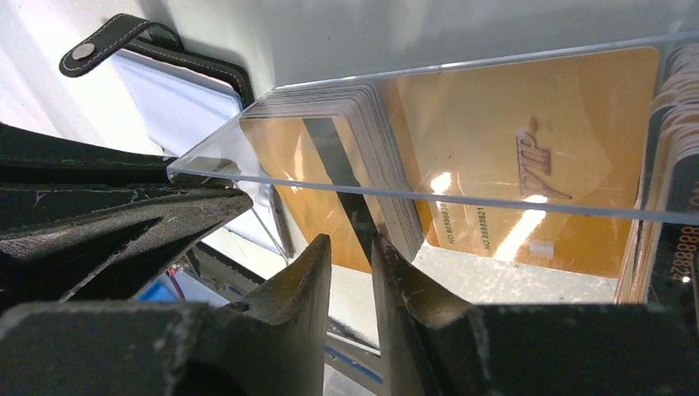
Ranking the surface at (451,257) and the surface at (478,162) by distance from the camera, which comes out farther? The surface at (451,257).
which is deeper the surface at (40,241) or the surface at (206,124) The surface at (206,124).
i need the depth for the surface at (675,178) 5.8 centimetres.
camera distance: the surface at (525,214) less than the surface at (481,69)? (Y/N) N.
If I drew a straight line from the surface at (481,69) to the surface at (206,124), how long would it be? 14.9 centimetres.
